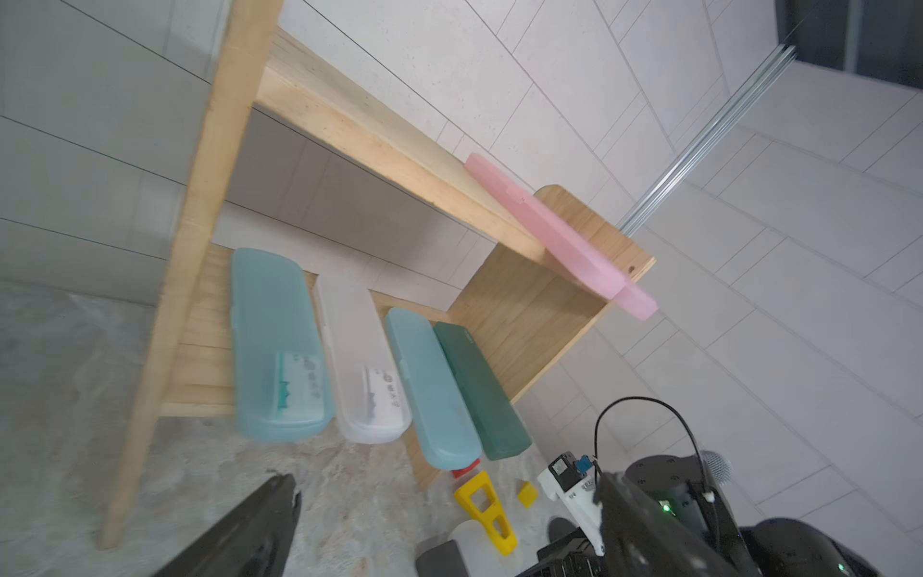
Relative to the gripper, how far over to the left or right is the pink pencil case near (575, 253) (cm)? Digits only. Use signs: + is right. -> +10
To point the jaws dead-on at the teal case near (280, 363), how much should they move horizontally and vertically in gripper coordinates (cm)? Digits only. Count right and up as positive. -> (-14, -8)
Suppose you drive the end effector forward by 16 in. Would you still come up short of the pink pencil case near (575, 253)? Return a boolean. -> False
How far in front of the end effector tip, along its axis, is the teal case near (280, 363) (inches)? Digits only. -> 6
